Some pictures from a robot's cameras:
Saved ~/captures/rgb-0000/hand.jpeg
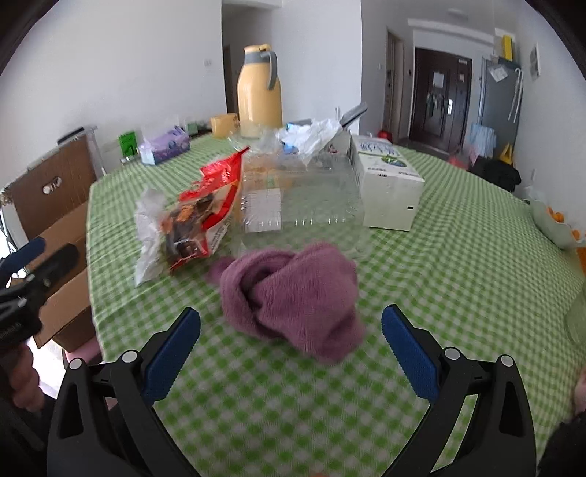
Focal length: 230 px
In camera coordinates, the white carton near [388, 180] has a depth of 22 cm.
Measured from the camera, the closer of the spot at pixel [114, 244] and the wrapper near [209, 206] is the wrapper near [209, 206].
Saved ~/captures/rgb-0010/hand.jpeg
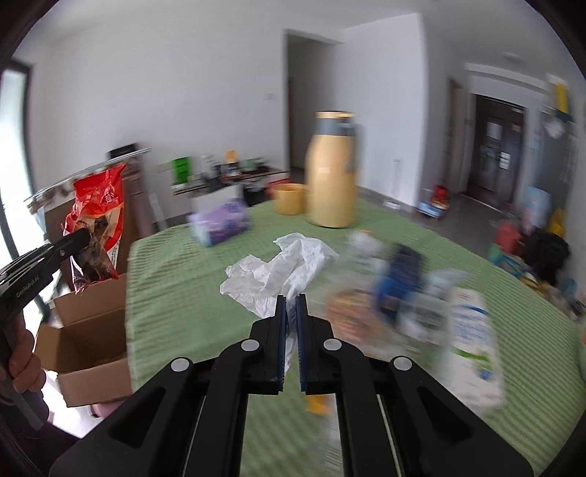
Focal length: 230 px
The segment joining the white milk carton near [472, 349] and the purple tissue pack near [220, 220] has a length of 56 cm.
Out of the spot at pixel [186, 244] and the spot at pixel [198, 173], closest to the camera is the spot at pixel [186, 244].
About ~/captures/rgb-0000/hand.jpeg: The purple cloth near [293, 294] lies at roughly 12 cm from the camera.
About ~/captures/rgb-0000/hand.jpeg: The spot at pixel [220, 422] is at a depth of 11 cm.
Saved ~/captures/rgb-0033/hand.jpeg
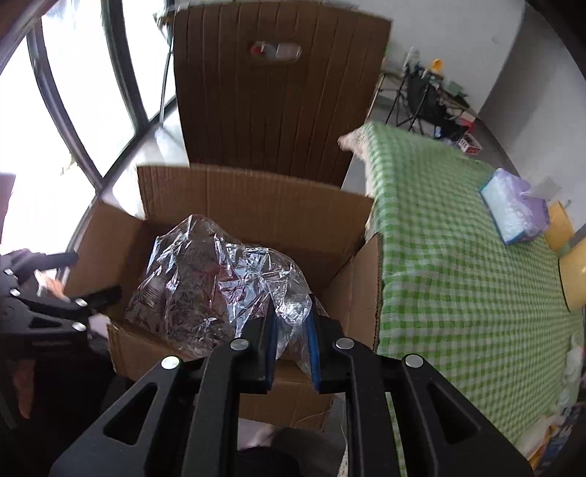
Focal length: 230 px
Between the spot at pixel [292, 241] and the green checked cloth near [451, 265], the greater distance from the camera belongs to the spot at pixel [292, 241].
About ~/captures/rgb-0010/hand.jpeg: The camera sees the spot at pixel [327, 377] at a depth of 7 cm.
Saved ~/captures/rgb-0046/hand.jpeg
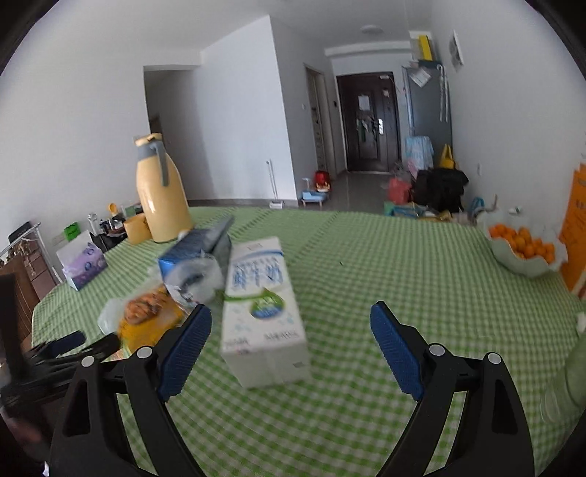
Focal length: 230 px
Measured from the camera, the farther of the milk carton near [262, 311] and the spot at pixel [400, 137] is the spot at pixel [400, 137].
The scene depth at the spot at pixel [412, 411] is 14 cm.
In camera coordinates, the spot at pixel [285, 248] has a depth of 45 cm.
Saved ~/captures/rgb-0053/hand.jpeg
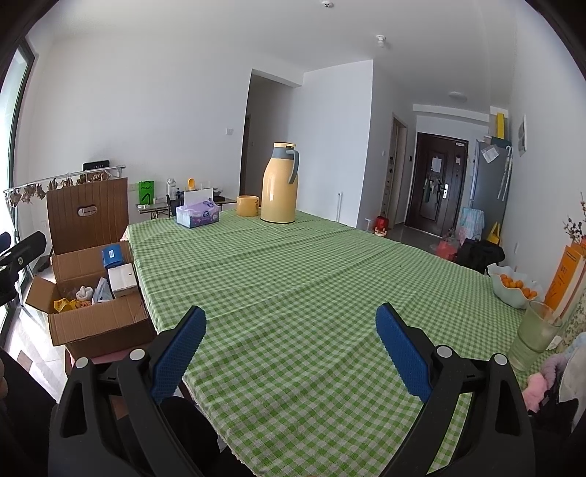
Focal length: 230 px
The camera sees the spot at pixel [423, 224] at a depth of 441 cm.
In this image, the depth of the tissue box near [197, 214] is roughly 72 cm.
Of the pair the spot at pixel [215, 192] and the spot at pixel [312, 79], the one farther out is the spot at pixel [312, 79].
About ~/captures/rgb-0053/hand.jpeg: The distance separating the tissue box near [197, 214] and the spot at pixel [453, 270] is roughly 86 cm.
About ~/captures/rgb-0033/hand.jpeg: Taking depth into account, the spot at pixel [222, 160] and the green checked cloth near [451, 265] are 48 cm apart.
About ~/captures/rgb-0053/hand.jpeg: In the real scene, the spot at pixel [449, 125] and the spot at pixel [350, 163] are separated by 288 cm, point to point.
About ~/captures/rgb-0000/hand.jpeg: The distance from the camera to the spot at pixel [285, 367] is 14 cm.
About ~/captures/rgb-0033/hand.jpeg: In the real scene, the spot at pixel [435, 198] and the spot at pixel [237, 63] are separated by 39 cm, point to point.
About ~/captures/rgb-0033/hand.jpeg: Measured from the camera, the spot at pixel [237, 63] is 31 cm away.
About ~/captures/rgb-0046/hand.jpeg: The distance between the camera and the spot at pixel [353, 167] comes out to 462 cm.
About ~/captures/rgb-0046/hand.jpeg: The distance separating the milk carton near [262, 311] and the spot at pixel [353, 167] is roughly 492 cm.
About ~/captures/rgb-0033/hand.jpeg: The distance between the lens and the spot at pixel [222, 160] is 47 cm.
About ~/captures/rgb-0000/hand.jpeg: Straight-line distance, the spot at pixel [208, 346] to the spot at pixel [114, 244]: 23 cm.
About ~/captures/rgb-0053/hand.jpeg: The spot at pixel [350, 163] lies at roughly 300 cm from the camera.
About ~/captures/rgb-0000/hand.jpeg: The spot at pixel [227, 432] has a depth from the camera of 10 cm.
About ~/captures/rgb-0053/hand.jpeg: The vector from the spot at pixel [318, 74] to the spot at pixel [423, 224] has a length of 373 cm.
